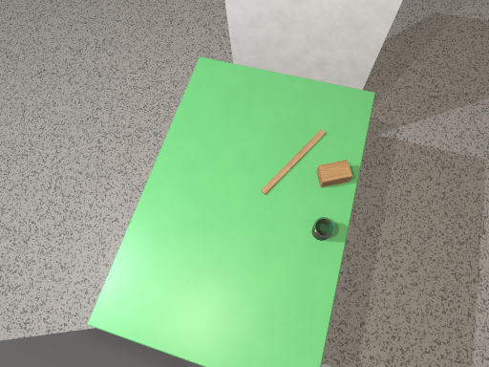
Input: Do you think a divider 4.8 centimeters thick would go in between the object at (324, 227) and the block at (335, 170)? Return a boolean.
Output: true
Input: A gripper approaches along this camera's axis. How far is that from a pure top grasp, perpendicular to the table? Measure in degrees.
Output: 20
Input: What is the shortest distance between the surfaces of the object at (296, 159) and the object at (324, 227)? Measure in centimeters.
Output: 13.3
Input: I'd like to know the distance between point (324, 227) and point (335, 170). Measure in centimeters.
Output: 13.5
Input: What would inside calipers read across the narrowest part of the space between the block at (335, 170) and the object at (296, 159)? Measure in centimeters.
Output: 5.0
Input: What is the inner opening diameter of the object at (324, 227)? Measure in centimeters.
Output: 3.7
